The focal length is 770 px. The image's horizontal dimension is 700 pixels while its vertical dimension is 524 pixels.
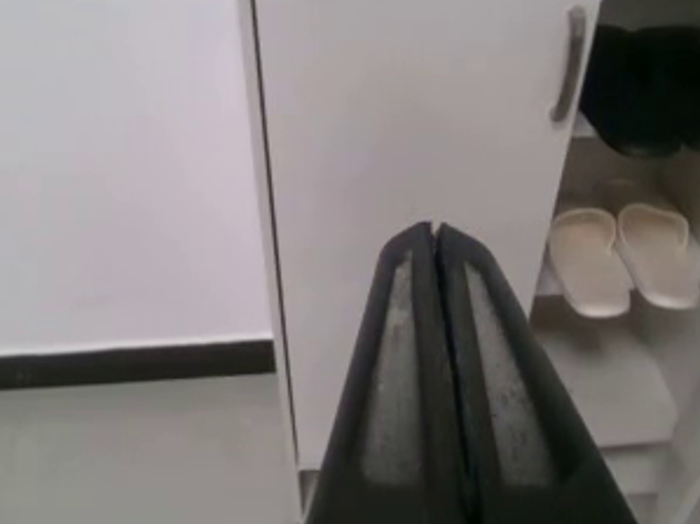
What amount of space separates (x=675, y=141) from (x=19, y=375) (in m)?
1.00

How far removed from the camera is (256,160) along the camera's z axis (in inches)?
24.29

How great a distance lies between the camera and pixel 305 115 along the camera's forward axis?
0.60 metres

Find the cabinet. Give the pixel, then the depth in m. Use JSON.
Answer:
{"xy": [399, 157], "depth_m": 0.644}

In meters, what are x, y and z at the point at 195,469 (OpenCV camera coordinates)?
(-0.228, 0.307, 1.138)

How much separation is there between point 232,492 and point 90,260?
0.39 m

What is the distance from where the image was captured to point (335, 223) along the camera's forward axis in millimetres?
682

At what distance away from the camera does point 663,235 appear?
93.9cm

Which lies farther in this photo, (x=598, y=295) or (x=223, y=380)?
(x=223, y=380)

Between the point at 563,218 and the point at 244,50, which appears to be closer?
the point at 244,50

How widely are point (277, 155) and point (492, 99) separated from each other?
0.18m

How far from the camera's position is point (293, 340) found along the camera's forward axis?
0.78m

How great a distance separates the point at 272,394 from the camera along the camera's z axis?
1229mm

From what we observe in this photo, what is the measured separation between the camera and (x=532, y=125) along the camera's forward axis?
640 mm

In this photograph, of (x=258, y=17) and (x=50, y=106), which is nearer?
(x=258, y=17)

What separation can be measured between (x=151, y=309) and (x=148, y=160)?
0.897 ft

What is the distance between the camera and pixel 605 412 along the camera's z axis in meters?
1.04

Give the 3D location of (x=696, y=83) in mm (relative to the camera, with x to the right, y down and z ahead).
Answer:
(352, -182, 774)
